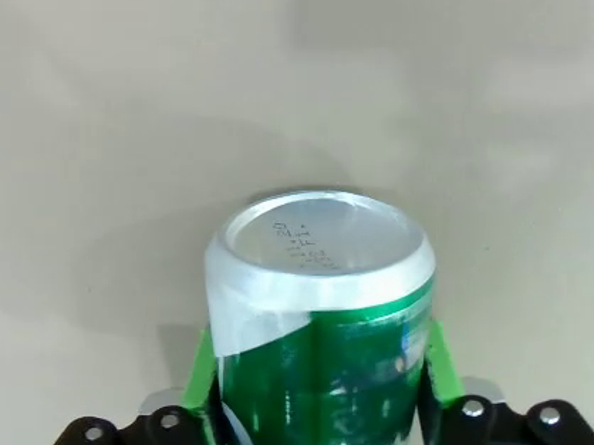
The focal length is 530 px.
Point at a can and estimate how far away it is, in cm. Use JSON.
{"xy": [321, 275], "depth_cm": 9.5}
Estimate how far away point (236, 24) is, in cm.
12.3
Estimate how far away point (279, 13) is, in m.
0.122
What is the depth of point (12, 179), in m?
0.138
